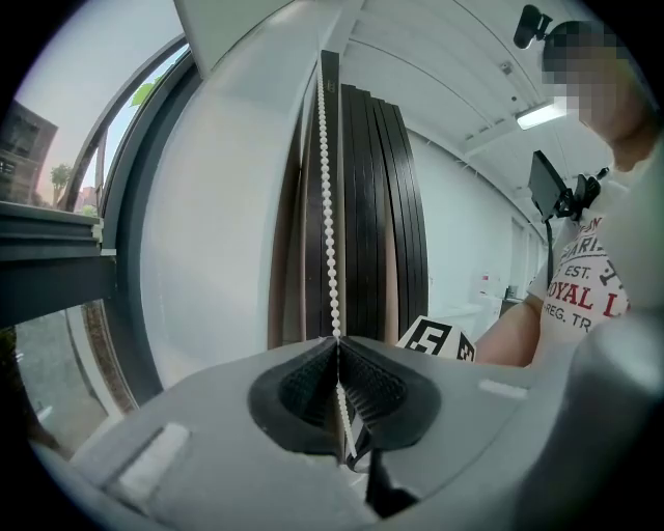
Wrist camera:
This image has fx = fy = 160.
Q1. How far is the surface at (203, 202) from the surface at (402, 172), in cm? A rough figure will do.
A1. 54 cm

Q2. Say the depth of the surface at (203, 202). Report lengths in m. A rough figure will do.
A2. 0.21 m

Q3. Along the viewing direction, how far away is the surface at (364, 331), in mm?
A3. 439 mm

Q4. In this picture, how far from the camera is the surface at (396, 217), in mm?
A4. 445 mm

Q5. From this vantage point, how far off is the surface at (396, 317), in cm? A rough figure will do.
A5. 47 cm

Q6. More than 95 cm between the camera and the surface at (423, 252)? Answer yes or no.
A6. no

